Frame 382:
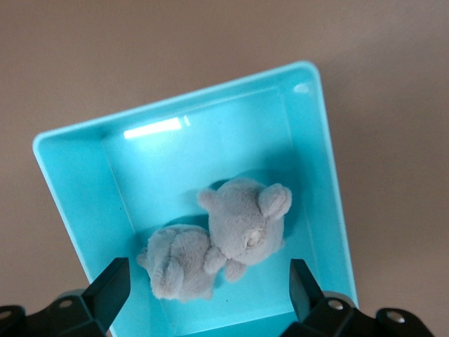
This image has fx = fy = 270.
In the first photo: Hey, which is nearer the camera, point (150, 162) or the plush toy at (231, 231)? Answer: The plush toy at (231, 231)
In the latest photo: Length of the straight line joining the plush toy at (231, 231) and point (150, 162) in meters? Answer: 0.133 m
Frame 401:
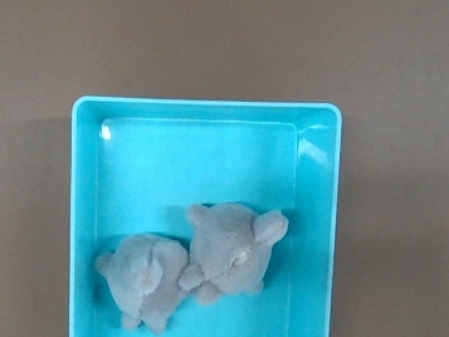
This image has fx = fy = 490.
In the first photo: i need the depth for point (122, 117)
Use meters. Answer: 0.228 m
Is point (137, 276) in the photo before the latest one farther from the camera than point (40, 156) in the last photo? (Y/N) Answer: N
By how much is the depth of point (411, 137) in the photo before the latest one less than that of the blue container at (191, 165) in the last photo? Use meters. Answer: 0.217 m
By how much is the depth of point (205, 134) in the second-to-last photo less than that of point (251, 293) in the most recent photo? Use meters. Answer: 0.191 m
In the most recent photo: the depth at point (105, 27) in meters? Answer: 0.527 m
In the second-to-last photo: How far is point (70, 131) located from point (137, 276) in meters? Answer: 0.195 m
